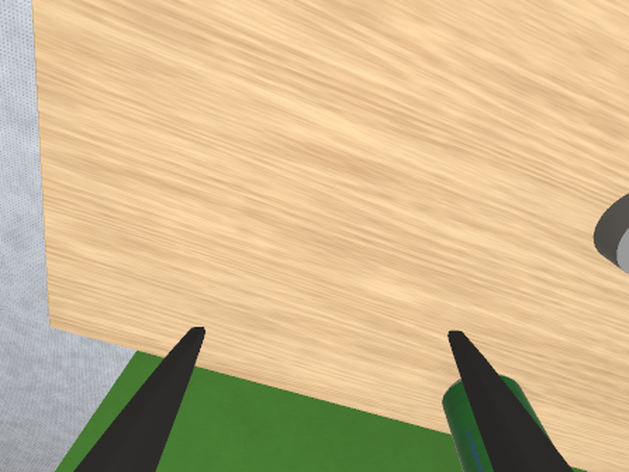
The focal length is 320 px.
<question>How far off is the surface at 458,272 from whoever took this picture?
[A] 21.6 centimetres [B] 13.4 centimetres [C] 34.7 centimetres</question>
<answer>A</answer>
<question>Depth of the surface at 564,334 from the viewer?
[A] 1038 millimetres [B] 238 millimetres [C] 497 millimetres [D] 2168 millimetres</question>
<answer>B</answer>
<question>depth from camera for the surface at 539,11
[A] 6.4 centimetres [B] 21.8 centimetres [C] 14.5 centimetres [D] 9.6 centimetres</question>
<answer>C</answer>
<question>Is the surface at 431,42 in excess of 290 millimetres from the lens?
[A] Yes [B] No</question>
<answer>B</answer>
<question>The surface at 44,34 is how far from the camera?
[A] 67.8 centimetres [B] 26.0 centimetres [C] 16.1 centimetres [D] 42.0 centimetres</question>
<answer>C</answer>
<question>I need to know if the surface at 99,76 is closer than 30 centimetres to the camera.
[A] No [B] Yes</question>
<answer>B</answer>
